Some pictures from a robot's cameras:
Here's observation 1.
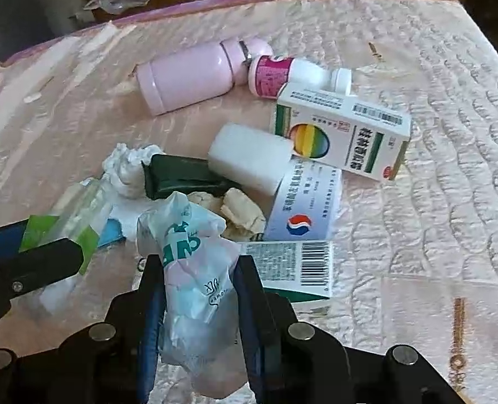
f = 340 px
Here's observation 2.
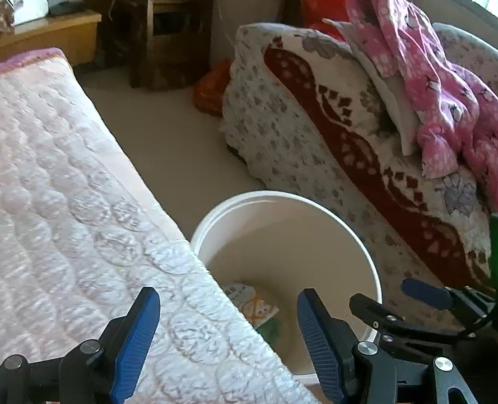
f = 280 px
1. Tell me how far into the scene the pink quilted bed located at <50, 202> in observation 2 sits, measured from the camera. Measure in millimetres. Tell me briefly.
About 226 mm from the camera.
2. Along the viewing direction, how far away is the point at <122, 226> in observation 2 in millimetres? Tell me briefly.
About 233 mm from the camera.
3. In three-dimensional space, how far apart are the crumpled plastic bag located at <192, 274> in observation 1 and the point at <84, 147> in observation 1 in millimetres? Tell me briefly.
roughly 324 mm
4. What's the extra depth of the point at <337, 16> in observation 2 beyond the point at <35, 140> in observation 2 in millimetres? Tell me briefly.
Around 507 mm deeper.
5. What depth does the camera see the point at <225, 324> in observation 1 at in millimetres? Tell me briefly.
Maybe 113 mm.
